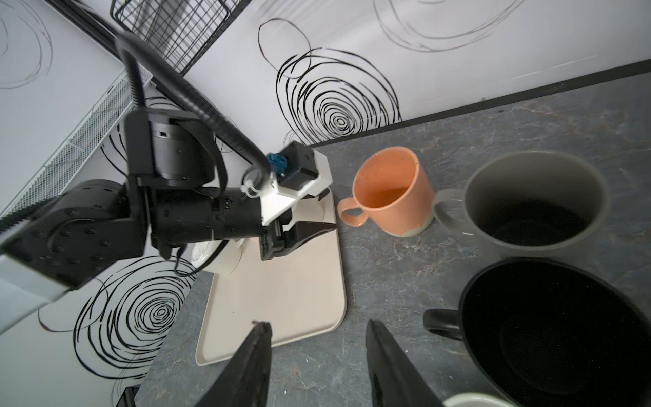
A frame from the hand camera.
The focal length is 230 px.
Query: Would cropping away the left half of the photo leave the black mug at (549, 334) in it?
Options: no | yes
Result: yes
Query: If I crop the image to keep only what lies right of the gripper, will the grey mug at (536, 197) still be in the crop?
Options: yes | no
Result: yes
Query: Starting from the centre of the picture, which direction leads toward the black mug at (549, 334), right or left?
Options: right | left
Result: right
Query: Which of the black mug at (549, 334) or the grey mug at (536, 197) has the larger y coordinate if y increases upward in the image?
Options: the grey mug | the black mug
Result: the grey mug
